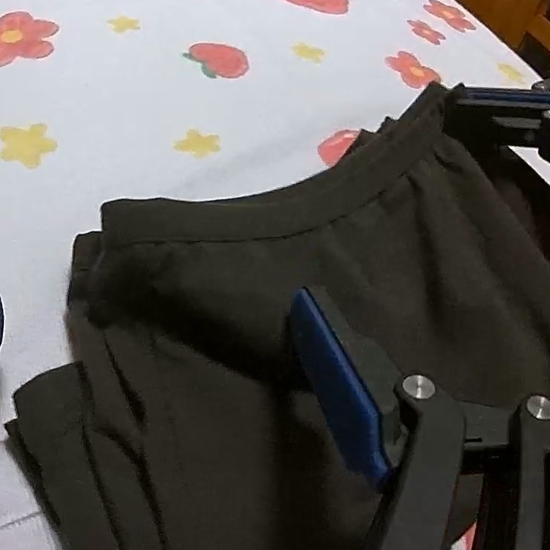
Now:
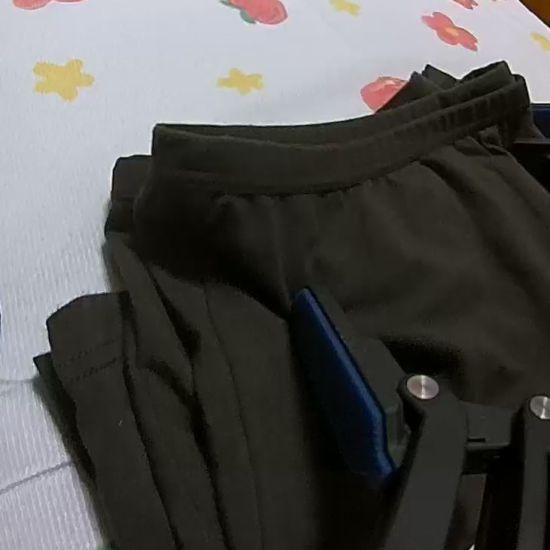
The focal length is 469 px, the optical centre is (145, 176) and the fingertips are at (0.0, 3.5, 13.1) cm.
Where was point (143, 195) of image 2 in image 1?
[99, 265]
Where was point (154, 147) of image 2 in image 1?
[109, 220]
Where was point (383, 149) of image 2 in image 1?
[335, 195]
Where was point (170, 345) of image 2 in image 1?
[121, 410]
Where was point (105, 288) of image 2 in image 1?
[65, 358]
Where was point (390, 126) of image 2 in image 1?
[344, 173]
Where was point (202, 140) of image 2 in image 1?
[156, 210]
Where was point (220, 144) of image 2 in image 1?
[173, 211]
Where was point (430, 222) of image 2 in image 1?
[381, 261]
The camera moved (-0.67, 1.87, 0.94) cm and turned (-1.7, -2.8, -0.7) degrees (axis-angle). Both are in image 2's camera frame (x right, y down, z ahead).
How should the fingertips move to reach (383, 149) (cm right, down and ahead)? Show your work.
In image 1: (335, 195)
Lens distortion: too large to triangulate
Estimated depth ≈ 13.4 cm
Right of the camera ≈ 7.5 cm
Down from the camera ≈ -0.9 cm
Offset = (right, down, depth) - fingertips = (7.5, -0.9, 13.4) - (0.0, 3.5, 13.1) = (7.5, -4.4, 0.3) cm
Between the fingers? no
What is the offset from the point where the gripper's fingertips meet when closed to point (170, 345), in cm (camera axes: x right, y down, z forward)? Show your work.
In image 1: (121, 410)
Lens distortion: too large to triangulate
Estimated depth ≈ 10.2 cm
Right of the camera = (x - centre x) · depth / focal length = (170 - 145) · 10.2 / 469 = 0.5 cm
Down from the camera = (y - centre y) · depth / focal length = (345 - 176) · 10.2 / 469 = 3.7 cm
Offset = (right, down, depth) - fingertips = (0.5, 3.7, 10.2) - (0.0, 3.5, 13.1) = (0.5, 0.2, -2.9) cm
Between the fingers? maybe
